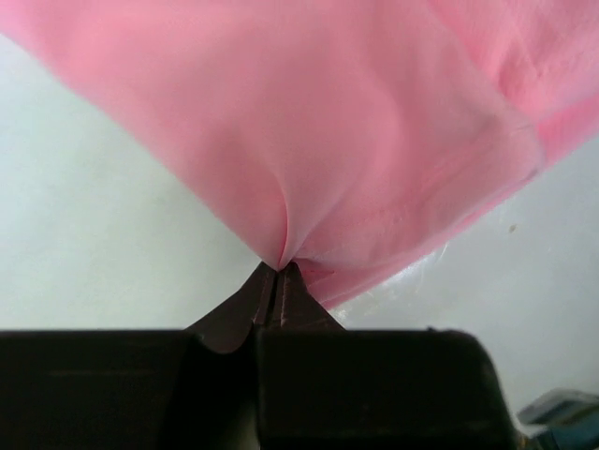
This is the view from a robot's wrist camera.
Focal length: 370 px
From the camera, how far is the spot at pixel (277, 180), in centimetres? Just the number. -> 18.8
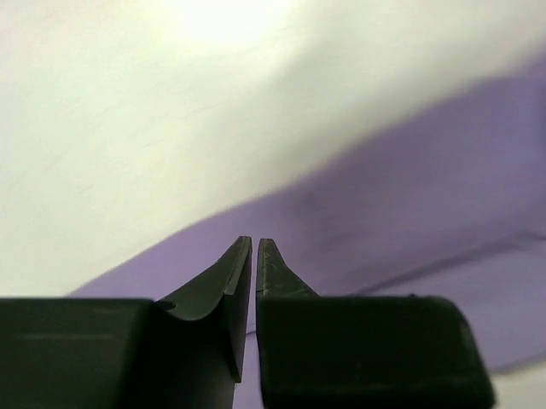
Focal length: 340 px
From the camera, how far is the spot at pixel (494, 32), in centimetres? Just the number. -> 16.8
